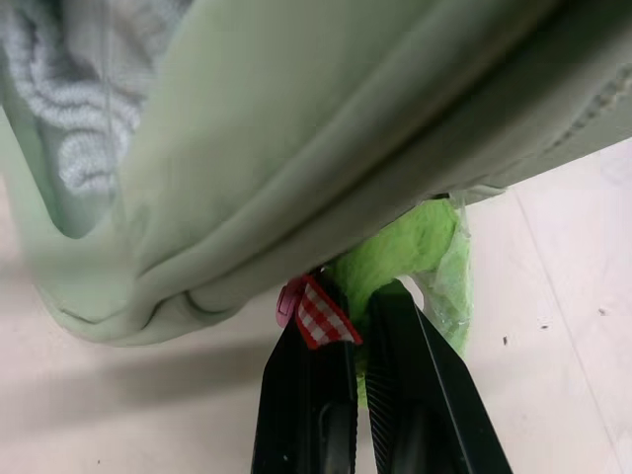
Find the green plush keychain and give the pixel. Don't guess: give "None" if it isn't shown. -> (410,246)
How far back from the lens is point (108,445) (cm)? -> around 10.8 centimeters
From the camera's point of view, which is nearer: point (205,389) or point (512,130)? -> point (512,130)
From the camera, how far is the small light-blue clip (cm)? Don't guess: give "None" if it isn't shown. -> None
